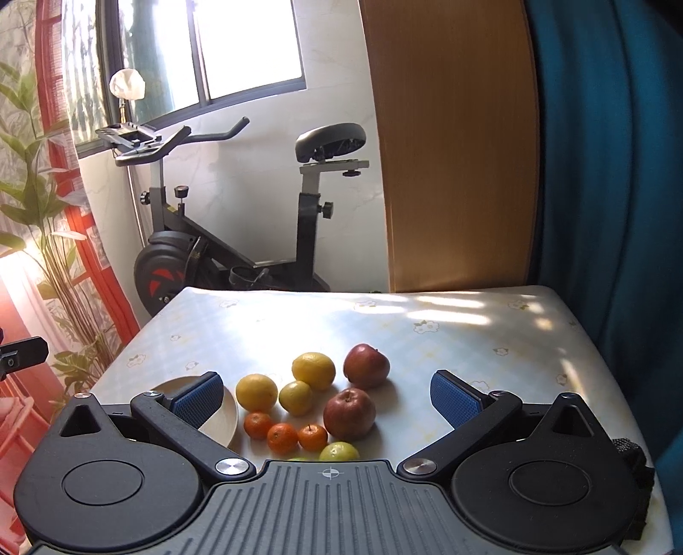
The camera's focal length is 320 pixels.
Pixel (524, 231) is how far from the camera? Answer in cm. approximately 55.7 cm
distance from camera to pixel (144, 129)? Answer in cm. approximately 96.2 cm
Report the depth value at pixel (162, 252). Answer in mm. approximately 1121 mm
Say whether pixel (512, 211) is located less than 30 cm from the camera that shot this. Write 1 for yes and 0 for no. 0
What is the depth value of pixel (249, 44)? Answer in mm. approximately 1014 mm
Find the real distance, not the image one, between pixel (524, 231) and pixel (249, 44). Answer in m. approximately 1.300 m
